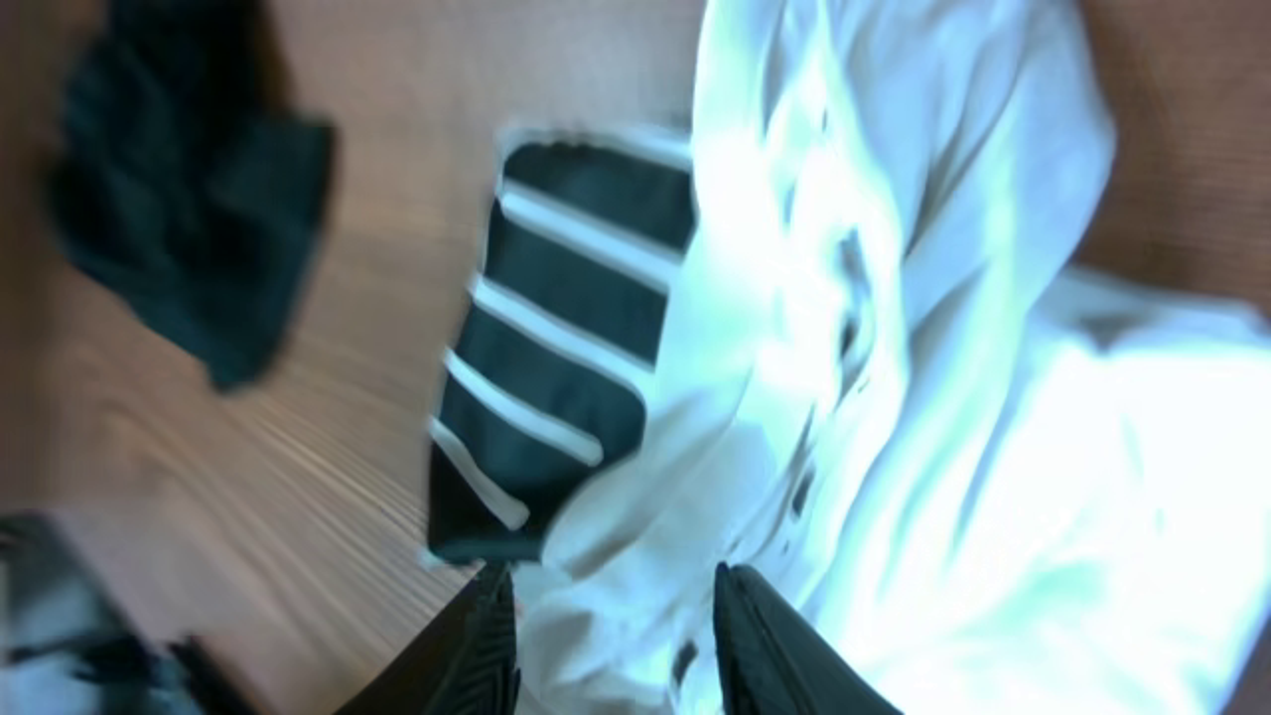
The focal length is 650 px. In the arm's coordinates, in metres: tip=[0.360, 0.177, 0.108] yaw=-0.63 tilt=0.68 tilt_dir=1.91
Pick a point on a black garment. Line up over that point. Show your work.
Black garment: pixel (187, 189)
Going straight down, the gripper lands at: (788, 490)
Gap right in the image: about -0.344 m
Gap up in the image: about 0.108 m
Image right, in the arm's axes = (cos(yaw), sin(yaw)) = (cos(-0.63), sin(-0.63)) = (0.808, -0.589)
Image up, in the arm's axes = (-sin(yaw), cos(yaw)) = (0.589, 0.808)
Move = gap right * image right + gap up * image up = -0.344 * (0.808, -0.589) + 0.108 * (0.589, 0.808) = (-0.214, 0.290) m
Goal = tip + move = (0.360, 0.177) + (-0.214, 0.290) = (0.146, 0.467) m
Distance to move = sqrt((-0.214)^2 + 0.290^2) = 0.360 m
Lined up already (within 0.02 m)? 0.360 >= 0.02, so no
